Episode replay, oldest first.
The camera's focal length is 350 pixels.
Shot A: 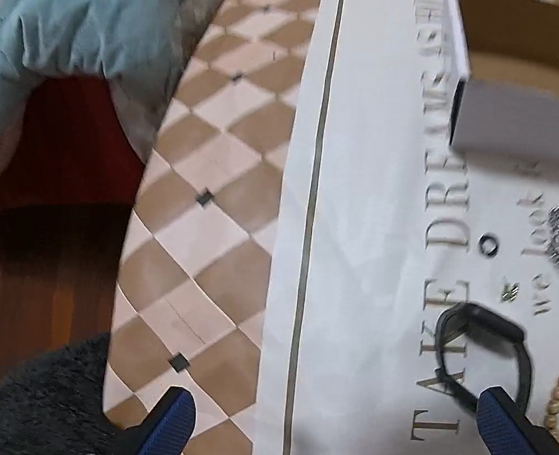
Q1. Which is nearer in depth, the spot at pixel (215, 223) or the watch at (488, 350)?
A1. the watch at (488, 350)

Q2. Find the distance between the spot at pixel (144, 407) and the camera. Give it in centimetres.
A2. 21.4 centimeters

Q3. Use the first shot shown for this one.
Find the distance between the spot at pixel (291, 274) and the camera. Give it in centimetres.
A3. 21.4 centimeters

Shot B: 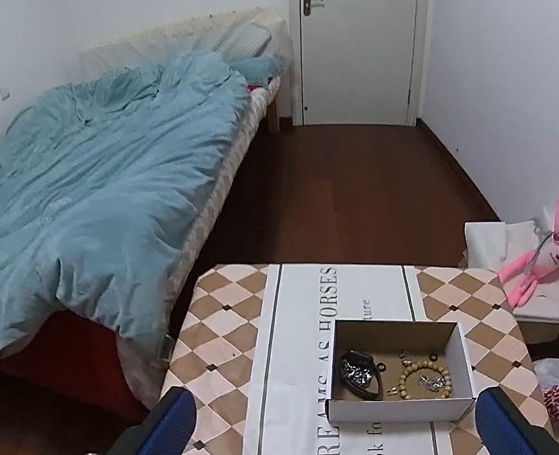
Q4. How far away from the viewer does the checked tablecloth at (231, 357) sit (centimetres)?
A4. 48.6 centimeters

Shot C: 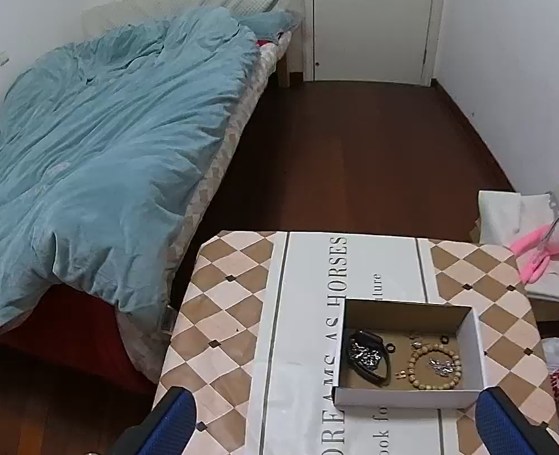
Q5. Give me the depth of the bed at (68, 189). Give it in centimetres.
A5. 50.8 centimeters

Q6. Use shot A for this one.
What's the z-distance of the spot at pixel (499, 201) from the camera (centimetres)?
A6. 18.8 centimeters

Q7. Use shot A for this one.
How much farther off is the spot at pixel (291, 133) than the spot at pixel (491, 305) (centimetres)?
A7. 8.4 centimeters

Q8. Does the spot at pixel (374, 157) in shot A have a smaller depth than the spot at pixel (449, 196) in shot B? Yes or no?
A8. yes

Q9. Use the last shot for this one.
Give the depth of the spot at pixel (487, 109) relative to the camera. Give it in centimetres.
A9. 144.9 centimeters

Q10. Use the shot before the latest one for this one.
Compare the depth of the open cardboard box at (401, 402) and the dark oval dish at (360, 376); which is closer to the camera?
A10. the open cardboard box

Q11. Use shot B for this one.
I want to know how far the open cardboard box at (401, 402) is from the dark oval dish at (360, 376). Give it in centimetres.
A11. 9.9 centimeters

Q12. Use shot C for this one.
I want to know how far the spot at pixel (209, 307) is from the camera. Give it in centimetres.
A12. 51.5 centimeters

